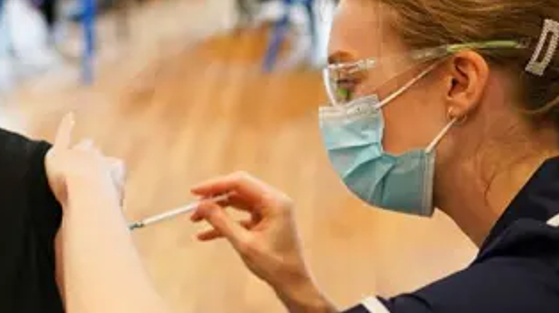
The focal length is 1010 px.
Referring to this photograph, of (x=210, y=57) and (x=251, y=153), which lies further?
(x=210, y=57)

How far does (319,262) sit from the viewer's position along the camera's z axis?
9.64ft

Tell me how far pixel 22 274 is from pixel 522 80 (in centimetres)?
62

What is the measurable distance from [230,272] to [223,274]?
0.9 inches

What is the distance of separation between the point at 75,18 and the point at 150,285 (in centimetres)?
474

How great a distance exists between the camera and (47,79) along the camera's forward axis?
4.56 metres

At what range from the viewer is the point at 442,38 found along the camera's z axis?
1095 millimetres

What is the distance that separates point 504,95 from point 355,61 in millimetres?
173

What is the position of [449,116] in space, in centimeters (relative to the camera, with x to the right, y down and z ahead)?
(19, -4, 113)

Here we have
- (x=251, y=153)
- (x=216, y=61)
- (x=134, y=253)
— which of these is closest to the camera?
(x=134, y=253)

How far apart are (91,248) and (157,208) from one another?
7.35 feet

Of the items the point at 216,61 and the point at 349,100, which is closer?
the point at 349,100

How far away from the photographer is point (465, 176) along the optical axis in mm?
1146

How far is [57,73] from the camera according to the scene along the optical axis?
183 inches

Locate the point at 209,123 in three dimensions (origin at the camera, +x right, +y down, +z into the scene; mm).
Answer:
(-281, -132, 4015)

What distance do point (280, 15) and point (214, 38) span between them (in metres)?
0.53

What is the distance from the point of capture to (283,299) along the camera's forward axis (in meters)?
1.44

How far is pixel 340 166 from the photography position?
1326 millimetres

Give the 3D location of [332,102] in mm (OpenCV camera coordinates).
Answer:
(67, -69, 1302)

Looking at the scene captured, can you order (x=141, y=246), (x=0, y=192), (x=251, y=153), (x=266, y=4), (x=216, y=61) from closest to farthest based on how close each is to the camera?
(x=0, y=192), (x=141, y=246), (x=251, y=153), (x=216, y=61), (x=266, y=4)

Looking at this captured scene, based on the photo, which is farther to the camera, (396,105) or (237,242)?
(237,242)

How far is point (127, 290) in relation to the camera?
953mm

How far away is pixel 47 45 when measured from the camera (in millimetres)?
5099
